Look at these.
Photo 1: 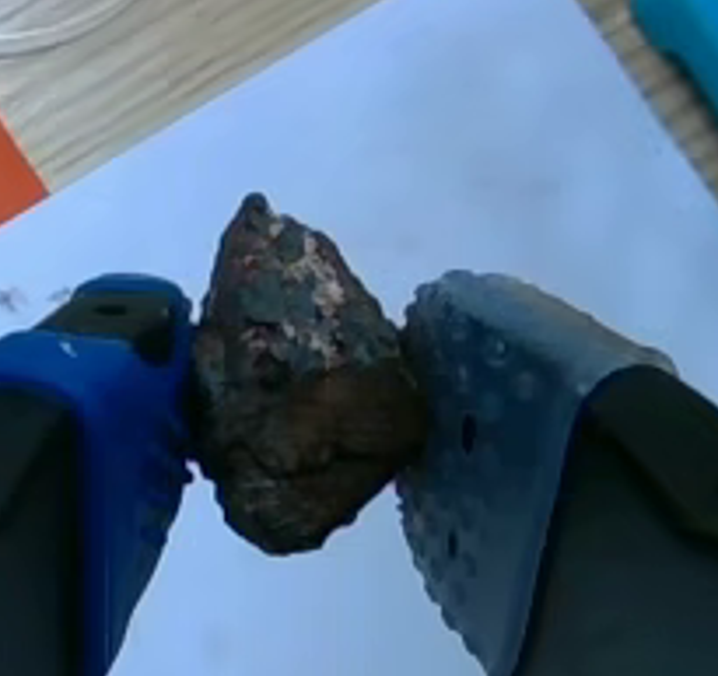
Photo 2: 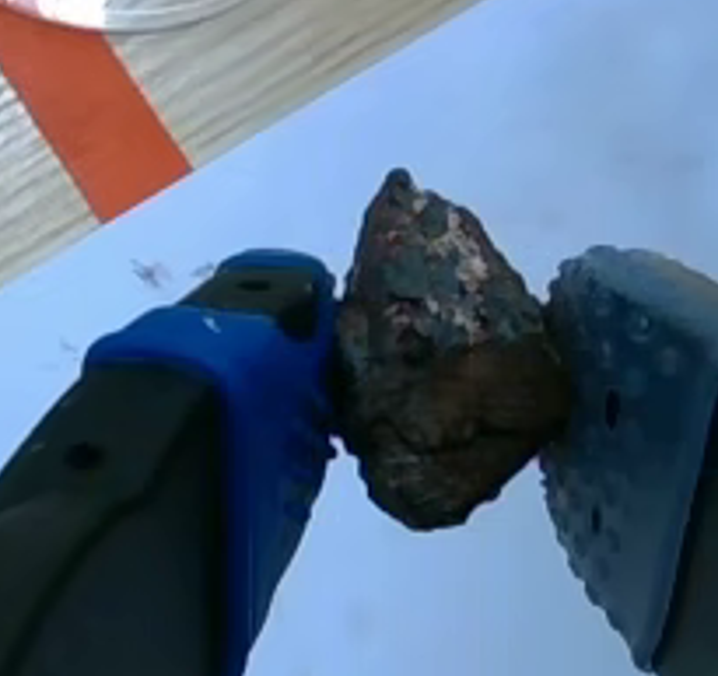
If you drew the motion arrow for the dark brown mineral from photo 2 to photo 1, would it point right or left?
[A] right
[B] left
[B] left
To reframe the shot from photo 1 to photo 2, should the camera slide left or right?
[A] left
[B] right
[A] left
